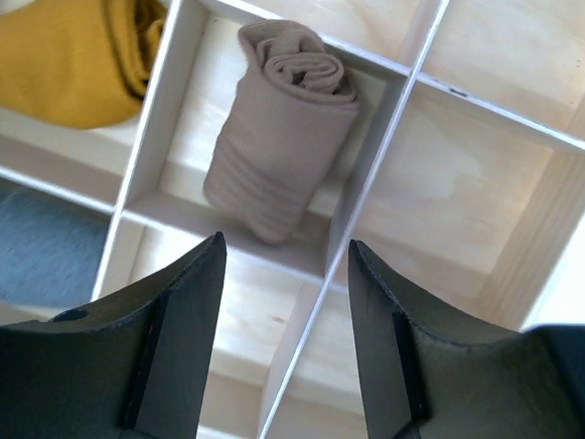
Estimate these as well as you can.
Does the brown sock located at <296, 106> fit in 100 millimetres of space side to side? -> Yes.
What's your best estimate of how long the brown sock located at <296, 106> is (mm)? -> Maybe 102 millimetres.
